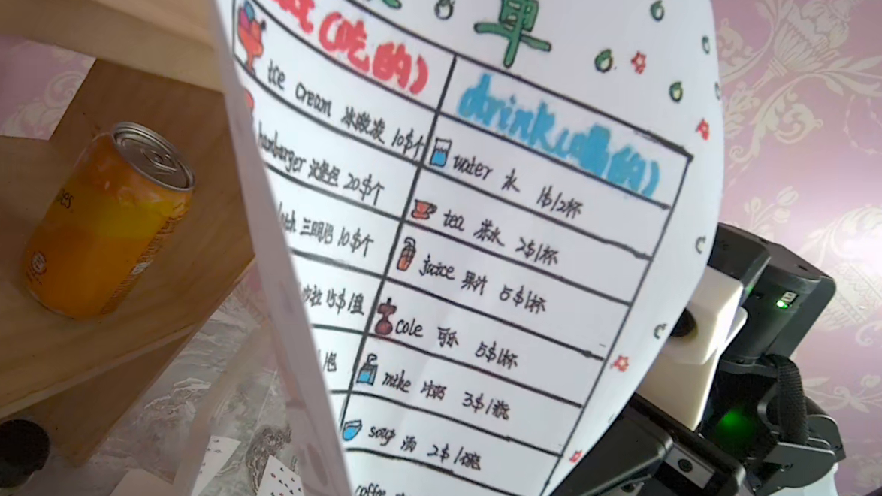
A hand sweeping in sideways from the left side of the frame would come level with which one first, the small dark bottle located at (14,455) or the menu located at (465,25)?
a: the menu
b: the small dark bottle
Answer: b: the small dark bottle
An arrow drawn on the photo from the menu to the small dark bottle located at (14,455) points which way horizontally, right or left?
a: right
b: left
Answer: b: left
